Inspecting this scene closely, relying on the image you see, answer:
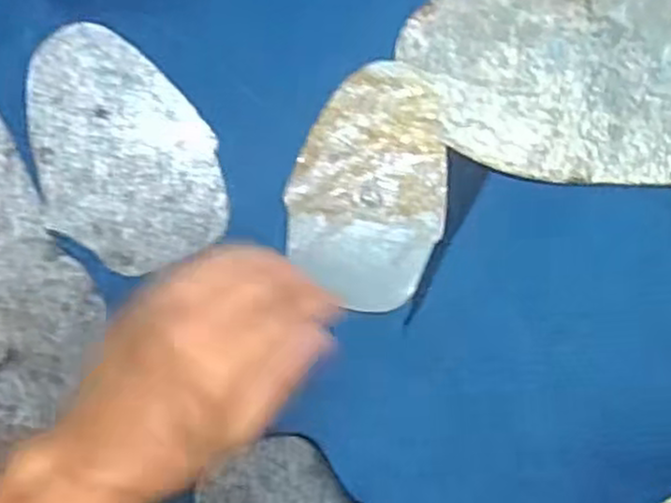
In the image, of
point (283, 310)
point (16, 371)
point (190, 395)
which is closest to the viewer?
point (190, 395)

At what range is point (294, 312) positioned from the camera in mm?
354

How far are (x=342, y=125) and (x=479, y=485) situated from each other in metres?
0.234

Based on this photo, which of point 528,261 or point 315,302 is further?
point 528,261

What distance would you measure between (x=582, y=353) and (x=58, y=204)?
33.0 centimetres

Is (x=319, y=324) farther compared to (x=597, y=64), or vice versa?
(x=597, y=64)

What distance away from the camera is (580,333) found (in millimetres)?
467

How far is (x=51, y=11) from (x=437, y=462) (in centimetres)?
34.8

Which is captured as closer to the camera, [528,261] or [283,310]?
[283,310]

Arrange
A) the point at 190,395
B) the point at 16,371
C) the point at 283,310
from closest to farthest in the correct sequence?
1. the point at 190,395
2. the point at 283,310
3. the point at 16,371

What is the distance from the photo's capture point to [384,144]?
458 millimetres

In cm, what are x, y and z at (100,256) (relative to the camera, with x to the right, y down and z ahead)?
(-13.8, 0.3, 44.5)

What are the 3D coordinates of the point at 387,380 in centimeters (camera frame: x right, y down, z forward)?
(3.2, 7.8, 45.2)

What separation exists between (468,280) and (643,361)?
0.417 ft

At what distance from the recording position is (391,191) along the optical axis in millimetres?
458

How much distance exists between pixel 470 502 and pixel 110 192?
0.284 meters

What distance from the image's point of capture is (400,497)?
44.1 cm

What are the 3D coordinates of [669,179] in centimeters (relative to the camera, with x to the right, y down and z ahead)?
(21.6, -4.6, 48.1)

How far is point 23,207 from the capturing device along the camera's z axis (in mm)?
441

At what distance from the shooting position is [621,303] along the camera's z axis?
1.548ft

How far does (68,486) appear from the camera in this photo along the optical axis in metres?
0.317

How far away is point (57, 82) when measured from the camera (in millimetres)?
443

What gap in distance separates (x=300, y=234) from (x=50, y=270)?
0.483 feet
